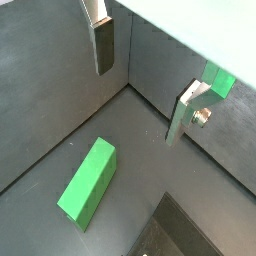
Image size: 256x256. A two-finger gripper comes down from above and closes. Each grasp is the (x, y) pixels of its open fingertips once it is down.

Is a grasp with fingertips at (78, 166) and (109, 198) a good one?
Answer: Yes

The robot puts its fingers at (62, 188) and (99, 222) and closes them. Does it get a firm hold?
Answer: Yes

